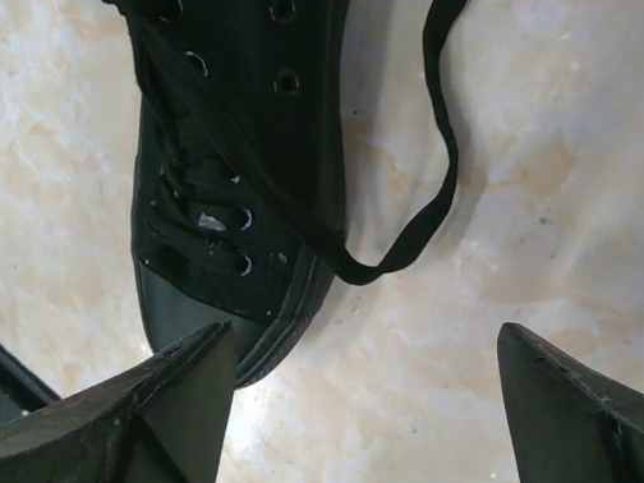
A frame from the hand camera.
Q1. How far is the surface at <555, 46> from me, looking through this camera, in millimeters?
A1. 158mm

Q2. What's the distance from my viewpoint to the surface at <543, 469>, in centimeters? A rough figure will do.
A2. 10cm

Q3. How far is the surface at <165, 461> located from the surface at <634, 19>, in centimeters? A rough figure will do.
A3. 16cm

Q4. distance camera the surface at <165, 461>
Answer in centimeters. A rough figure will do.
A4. 10cm

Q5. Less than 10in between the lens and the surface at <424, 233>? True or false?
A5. True

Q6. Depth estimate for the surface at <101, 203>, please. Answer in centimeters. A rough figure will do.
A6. 30cm

